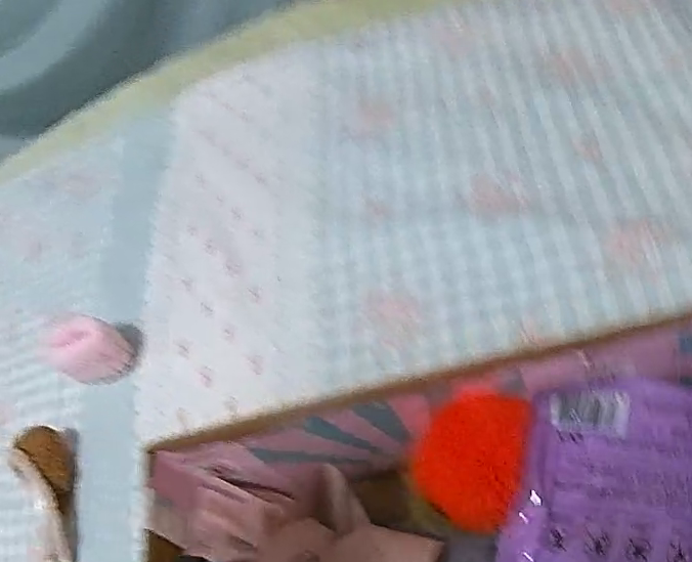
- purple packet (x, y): column 619, row 537
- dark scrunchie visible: No
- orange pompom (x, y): column 471, row 461
